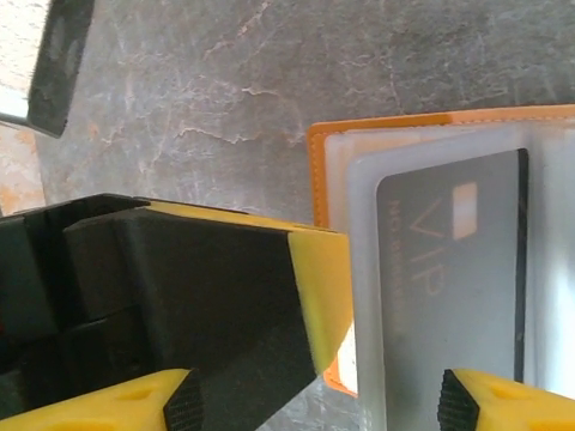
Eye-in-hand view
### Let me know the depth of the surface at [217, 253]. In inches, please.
4.0 inches

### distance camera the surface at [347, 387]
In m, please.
0.189 metres

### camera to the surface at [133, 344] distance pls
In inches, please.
4.1 inches

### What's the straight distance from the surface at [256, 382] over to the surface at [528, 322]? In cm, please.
7.1 centimetres

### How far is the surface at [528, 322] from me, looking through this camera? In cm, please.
11.7 centimetres

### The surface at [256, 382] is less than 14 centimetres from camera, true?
Yes

